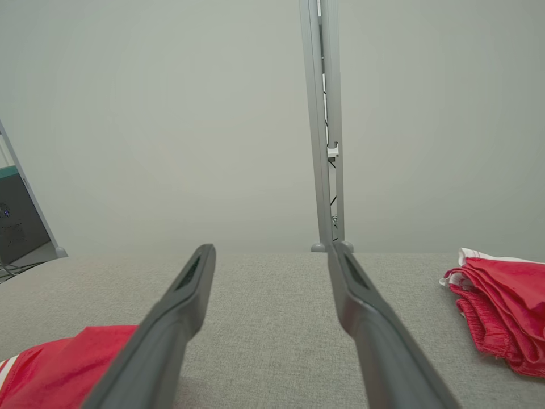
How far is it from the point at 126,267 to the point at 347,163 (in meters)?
0.52

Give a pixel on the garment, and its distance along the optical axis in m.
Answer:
[58,363], 0.202 m

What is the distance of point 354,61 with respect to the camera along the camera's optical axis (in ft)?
1.93

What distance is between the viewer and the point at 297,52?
60.4cm

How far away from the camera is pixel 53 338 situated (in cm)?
34.5

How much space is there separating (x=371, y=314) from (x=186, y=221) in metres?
0.80

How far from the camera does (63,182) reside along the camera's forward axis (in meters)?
0.85

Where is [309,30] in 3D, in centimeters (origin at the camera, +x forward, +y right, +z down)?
(58.5, 7.9, -36.7)

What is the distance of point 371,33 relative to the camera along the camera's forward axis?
0.56m

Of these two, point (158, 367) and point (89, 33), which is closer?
point (158, 367)

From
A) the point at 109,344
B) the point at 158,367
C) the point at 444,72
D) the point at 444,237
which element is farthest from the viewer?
the point at 444,237

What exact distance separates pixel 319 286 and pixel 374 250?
16.81 inches

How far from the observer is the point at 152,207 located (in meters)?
0.83

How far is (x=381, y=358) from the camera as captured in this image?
64 mm

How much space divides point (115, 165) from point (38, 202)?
35.4 cm

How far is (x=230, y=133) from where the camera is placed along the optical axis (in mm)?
699

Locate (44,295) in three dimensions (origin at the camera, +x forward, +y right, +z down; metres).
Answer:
(0.465, -0.394, 0.158)

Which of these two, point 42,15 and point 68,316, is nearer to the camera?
point 68,316
